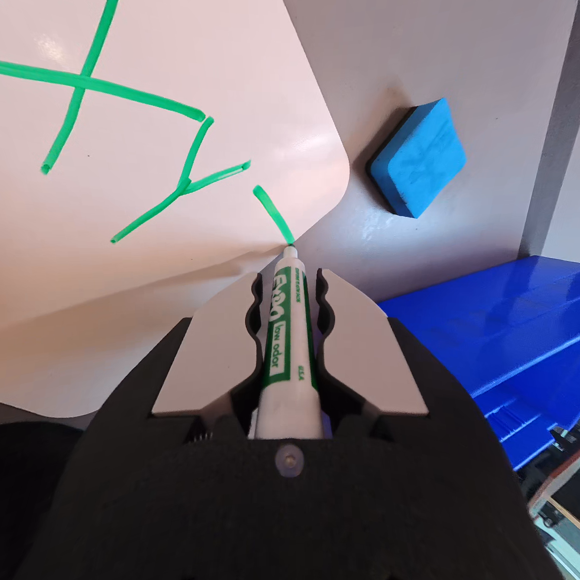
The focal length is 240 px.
Estimate the distance from the camera to the green-and-white marker at column 285, row 339.
a) 5.1 cm
b) 13.3 cm
c) 3.1 cm
d) 8.2 cm
Answer:
d)
Please report the distance between the lens and the short fresh stroke at column 273, row 213.
a) 29.6 cm
b) 14.4 cm
Answer:
b)
How far into the scene is the blue eraser at column 417, row 163, counting from the camera?
a) 38.8 cm
b) 63.2 cm
c) 14.7 cm
d) 23.8 cm
Answer:
c)
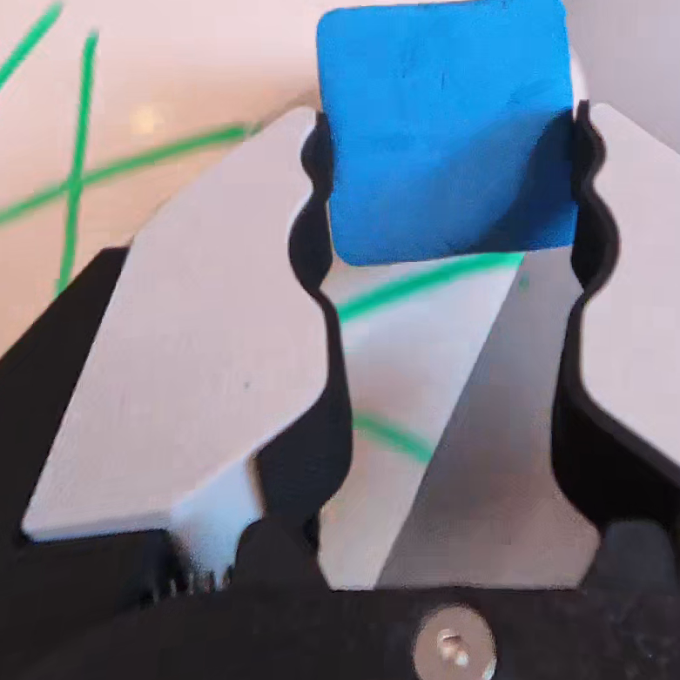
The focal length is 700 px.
Estimate the distance from the camera to the blue eraser block at column 447, row 137.
a) 4.6 cm
b) 12.6 cm
c) 6.4 cm
d) 9.0 cm
Answer:
b)
Please report the distance between the lens and the surface at column 377, row 112.
a) 44.3 cm
b) 12.6 cm
c) 23.6 cm
d) 83.1 cm
Answer:
b)
How far into the scene is the surface at column 175, row 636, counting from the camera?
a) 10.1 cm
b) 6.0 cm
c) 17.1 cm
d) 3.6 cm
Answer:
b)
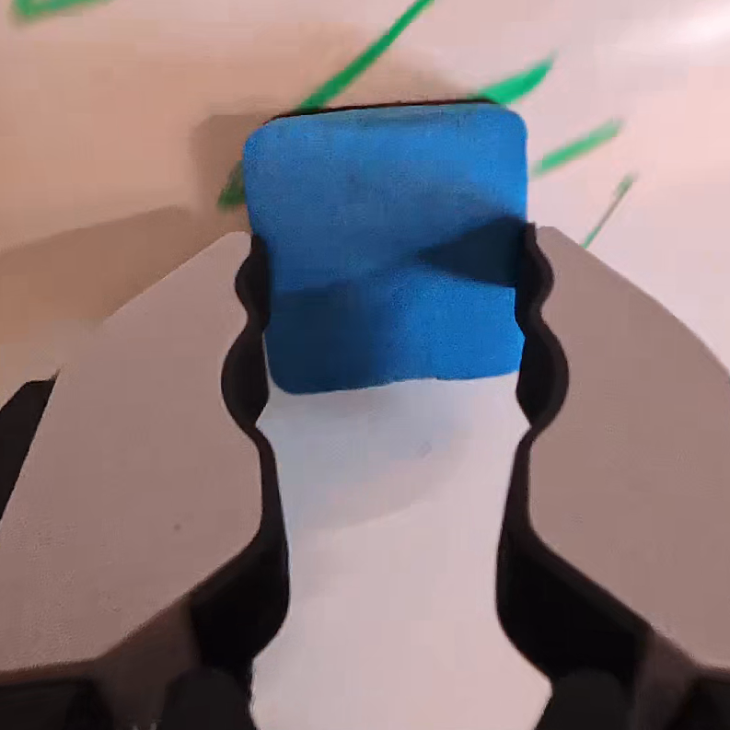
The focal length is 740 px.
Estimate the distance from the camera to the surface at column 200, row 376.
a) 5.3 cm
b) 9.4 cm
c) 1.7 cm
d) 3.0 cm
Answer:
b)
Please report the distance between the lens and the surface at column 241, row 560.
a) 3.5 cm
b) 7.3 cm
Answer:
b)
How far into the scene is the blue eraser at column 387, row 246, counting from the camera?
a) 25.7 cm
b) 13.0 cm
Answer:
b)
